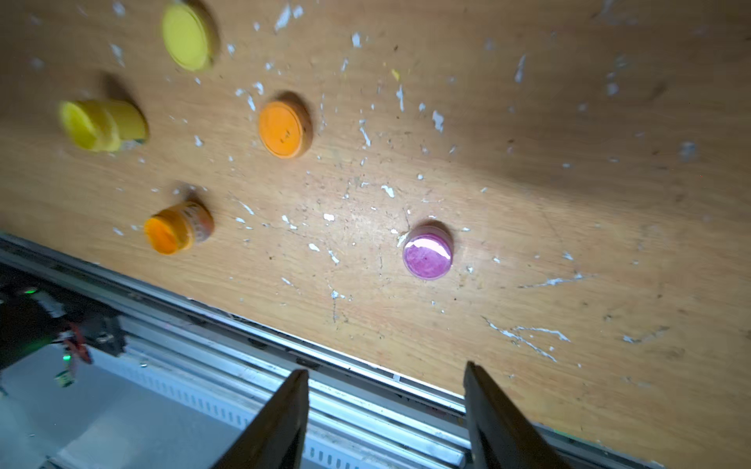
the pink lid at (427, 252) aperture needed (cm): 3.2
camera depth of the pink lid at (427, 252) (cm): 16.9
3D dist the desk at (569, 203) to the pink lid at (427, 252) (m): 0.084
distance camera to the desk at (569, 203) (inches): 5.9
